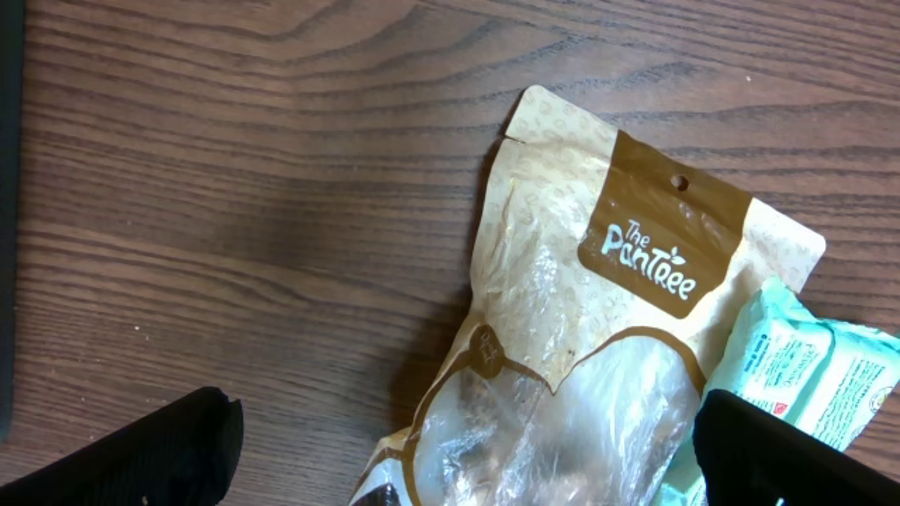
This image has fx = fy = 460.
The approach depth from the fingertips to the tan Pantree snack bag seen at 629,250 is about 0.094 meters.
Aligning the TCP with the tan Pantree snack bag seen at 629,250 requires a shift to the right.
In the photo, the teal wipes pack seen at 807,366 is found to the right of the gripper.
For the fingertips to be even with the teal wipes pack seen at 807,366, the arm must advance 0.072 meters.
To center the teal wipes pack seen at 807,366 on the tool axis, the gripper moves 0.143 meters right and 0.047 meters down.
